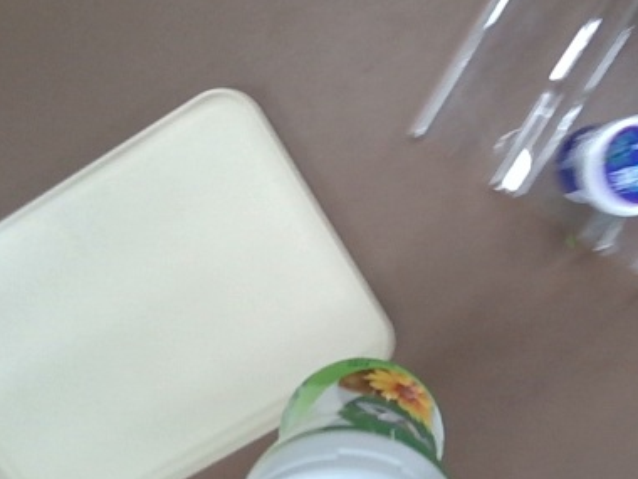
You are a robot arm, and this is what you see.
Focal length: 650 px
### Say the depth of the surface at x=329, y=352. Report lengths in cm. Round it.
56

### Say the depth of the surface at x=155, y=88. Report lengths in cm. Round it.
55

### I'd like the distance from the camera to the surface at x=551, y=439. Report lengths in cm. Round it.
54

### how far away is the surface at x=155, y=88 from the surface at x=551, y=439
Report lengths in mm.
449

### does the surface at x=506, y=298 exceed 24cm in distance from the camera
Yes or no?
yes

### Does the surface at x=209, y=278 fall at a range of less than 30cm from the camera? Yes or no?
no

